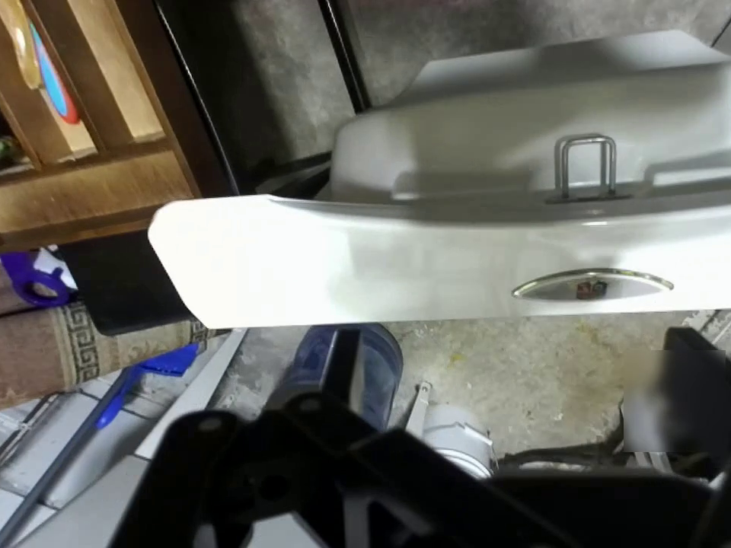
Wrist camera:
The point at (717, 164) to the point at (275, 174), how far? I need it in mm. Leave out the unit.
=> 1028
What is the Euclidean distance between the point at (105, 415) and the point at (426, 464)? I need it in mm. Leave out the unit.
=> 1493
Depth to the point at (105, 415), please. I need it in mm. Leave out the unit.
=> 1405
